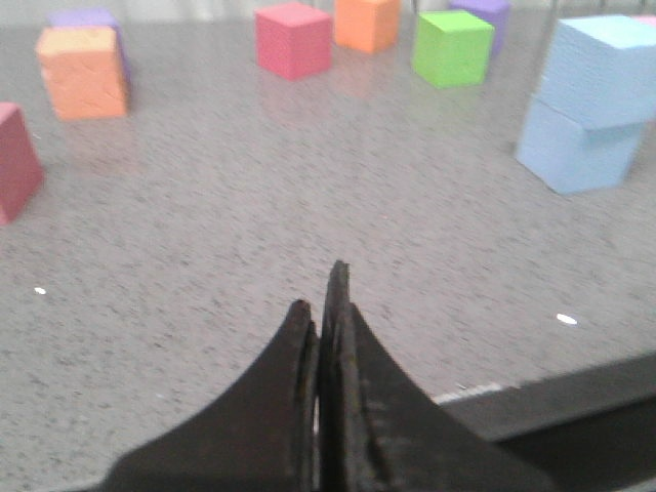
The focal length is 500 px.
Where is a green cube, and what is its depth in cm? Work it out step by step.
Location: (454, 40)
Edges: (415, 44), (488, 53)
Apparent size = √((488 − 415)² + (53 − 44)²) = 74 px
Real size ≈ 8.1 cm
Depth = focal length × real size / apparent size = 500 × 8.1 / 74 = 54.7 cm
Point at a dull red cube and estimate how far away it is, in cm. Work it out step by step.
Location: (292, 31)
Edges: (256, 41), (330, 41)
Apparent size = 330 − 256 = 74 px
Real size ≈ 8.3 cm
Depth = focal length × real size / apparent size = 500 × 8.3 / 74 = 56.1 cm
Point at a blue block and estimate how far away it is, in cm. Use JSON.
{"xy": [600, 67], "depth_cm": 34.2}
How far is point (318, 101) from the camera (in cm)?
52.2
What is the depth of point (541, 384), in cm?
26.6
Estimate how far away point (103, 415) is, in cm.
23.7
